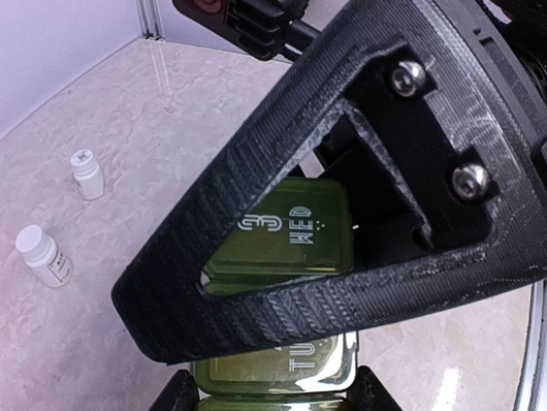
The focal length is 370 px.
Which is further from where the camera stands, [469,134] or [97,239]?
[97,239]

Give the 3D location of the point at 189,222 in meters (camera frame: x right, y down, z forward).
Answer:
(-0.017, 0.003, 0.071)

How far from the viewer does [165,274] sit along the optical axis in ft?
0.236

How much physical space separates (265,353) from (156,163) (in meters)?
0.349

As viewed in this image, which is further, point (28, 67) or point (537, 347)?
point (28, 67)

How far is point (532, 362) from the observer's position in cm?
23.2

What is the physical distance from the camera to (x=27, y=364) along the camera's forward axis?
9.55 inches

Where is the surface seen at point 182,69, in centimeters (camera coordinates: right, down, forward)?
(-14.3, -21.4, 53.6)

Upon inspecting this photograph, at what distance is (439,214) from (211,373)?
6.0cm

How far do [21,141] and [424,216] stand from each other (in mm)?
555

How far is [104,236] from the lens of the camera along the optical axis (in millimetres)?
331

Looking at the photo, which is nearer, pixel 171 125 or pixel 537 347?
pixel 537 347

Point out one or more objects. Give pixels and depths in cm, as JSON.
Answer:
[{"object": "containers", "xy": [292, 233], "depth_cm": 9.3}]

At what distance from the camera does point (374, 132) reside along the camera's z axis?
0.064 metres

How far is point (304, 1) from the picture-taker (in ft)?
0.362

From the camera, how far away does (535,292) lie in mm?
273

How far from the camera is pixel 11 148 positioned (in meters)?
0.433
